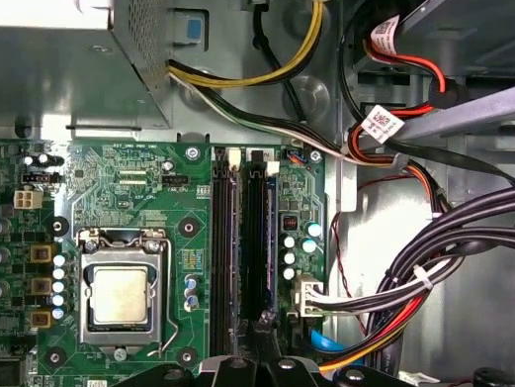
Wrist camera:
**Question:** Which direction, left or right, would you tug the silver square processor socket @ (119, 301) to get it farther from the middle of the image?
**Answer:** left

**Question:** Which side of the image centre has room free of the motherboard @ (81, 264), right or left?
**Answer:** right

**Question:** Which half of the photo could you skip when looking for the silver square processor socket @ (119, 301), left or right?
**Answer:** right

